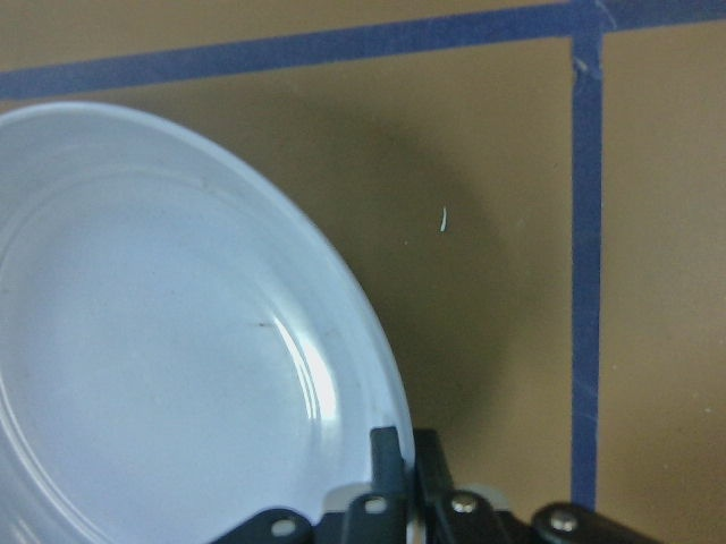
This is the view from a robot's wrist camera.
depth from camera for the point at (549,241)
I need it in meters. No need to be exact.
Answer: Roughly 0.18 meters.
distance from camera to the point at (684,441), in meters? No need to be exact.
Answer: Approximately 0.20 meters.
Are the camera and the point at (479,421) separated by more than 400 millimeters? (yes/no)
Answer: no
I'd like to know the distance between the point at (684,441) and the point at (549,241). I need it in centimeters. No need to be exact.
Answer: 10 centimeters or so.
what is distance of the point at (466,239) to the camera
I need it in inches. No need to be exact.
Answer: 7 inches or so.
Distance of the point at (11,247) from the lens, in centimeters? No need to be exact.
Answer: That's 18 centimeters.
